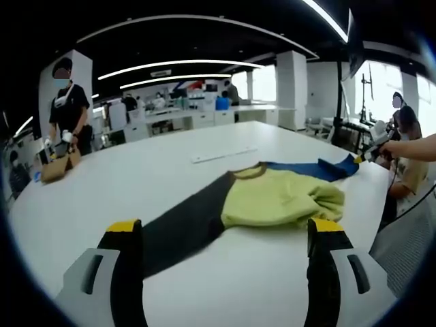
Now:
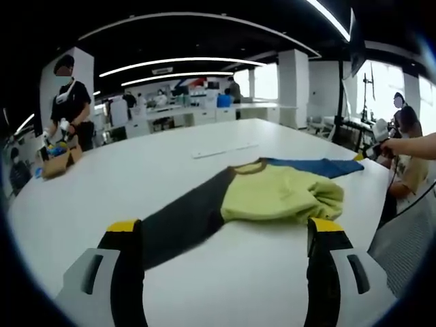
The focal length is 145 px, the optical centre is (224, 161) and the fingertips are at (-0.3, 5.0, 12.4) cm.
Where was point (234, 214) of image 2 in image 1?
[234, 220]
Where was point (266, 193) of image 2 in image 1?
[266, 198]
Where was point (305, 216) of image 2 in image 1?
[306, 221]
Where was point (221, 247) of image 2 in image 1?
[222, 254]
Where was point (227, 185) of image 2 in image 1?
[227, 191]
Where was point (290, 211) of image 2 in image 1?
[291, 217]
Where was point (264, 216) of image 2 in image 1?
[265, 223]
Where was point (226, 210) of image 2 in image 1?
[227, 216]
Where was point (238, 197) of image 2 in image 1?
[239, 203]
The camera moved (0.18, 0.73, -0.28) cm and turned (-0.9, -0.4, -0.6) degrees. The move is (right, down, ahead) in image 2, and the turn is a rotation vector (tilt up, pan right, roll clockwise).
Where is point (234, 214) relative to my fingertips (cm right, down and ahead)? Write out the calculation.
Same point in image 1: (234, 220)
Lens distortion: small
Corrected for the turn = (234, 220) rotated by (0.9, 0.4, 0.6) degrees = (234, 217)
Parallax in y = 217 - 214 = 3 px, too small to triangulate
Depth ≈ 25.8 cm
Right of the camera ≈ 1.8 cm
Down from the camera ≈ 9.9 cm
From the fingertips = (right, down, depth) - fingertips = (1.8, 9.9, 25.8) - (-0.3, 5.0, 12.4) = (2.1, 4.9, 13.4) cm
Between the fingers? no
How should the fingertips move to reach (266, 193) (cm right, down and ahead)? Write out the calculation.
Same point in image 1: (266, 198)
Lens distortion: small
Corrected for the turn = (266, 198) rotated by (0.9, 0.4, 0.6) degrees = (267, 196)
Parallax in y = 196 - 193 = 3 px, too small to triangulate
Depth ≈ 32.0 cm
Right of the camera ≈ 9.7 cm
Down from the camera ≈ 7.4 cm
From the fingertips = (right, down, depth) - fingertips = (9.7, 7.4, 32.0) - (-0.3, 5.0, 12.4) = (10.0, 2.4, 19.6) cm
Between the fingers? no
